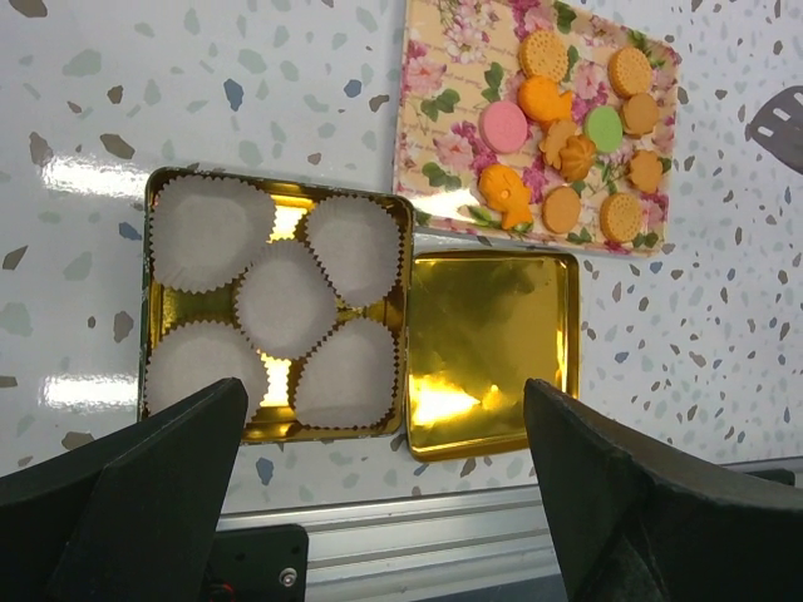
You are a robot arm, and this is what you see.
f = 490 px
(1) Quick one, camera's view: which side of the orange fish-shaped cookie near x=503, y=188 is farther from the gripper, left or right?
Solution: right
(2) Swiping the orange fish-shaped cookie near x=503, y=188 toward the gripper: right or left, from the camera's view?
Solution: left
